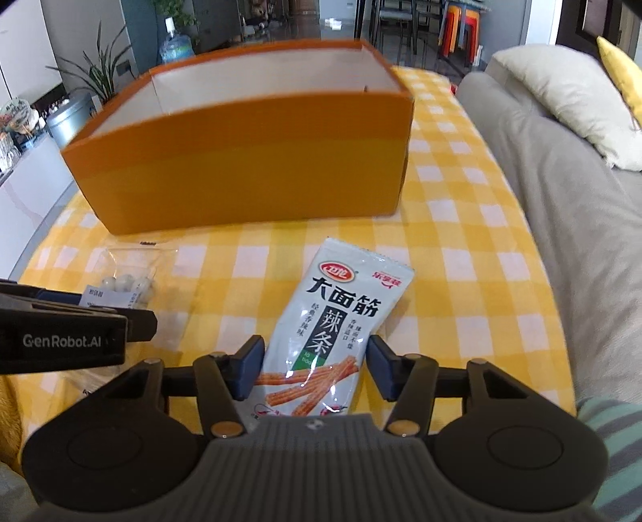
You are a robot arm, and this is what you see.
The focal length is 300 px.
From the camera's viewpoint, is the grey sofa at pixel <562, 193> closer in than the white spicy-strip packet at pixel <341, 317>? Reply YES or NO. NO
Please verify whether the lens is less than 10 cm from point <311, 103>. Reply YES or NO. NO
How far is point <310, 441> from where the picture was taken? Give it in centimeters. Estimated at 5.1 cm.
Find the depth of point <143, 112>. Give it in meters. Its depth is about 0.308 m.
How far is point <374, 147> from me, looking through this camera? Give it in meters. Its depth is about 0.205 m.
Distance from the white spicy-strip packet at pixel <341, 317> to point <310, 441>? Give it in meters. 0.094 m
